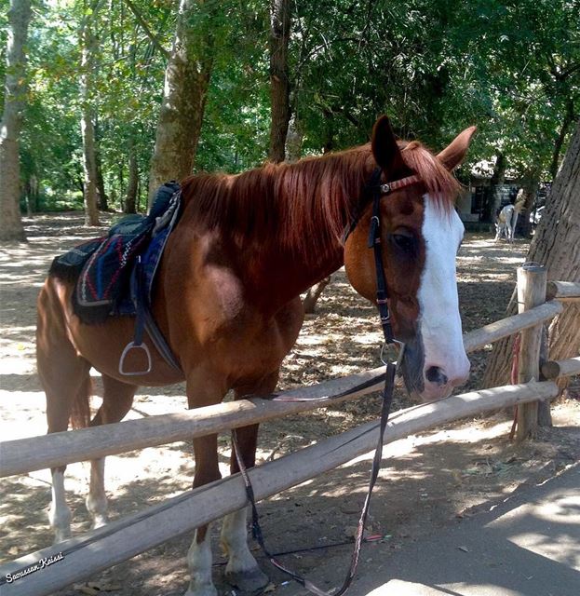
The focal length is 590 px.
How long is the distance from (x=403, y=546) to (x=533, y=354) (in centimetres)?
200

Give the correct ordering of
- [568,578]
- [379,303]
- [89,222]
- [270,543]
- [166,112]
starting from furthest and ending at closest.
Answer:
[89,222], [166,112], [270,543], [568,578], [379,303]

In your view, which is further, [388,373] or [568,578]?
[568,578]

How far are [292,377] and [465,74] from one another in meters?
4.17

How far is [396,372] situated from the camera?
2.26 m

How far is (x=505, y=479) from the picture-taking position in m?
4.01

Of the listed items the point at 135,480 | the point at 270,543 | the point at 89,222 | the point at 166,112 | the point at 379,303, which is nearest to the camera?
the point at 379,303

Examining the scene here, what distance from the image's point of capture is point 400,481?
4168mm

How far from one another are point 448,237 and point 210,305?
104cm

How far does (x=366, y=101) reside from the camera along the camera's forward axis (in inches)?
322

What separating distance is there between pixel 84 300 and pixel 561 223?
156 inches

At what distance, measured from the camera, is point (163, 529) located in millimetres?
2303

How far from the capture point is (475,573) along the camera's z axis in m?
2.88

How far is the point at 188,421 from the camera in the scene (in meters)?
2.35

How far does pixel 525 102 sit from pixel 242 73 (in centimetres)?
399

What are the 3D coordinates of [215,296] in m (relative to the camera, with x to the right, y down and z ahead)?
(-0.32, -0.01, 2.56)

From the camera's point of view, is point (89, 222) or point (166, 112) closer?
point (166, 112)

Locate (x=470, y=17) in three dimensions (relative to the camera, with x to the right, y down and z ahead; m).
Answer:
(2.12, -3.30, 6.90)

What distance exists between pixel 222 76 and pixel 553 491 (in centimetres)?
905

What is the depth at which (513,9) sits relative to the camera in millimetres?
7180

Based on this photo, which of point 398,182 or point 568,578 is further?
point 568,578

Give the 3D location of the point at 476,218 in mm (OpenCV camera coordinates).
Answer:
(9482, -4053, 29891)

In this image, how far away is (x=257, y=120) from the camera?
721 inches
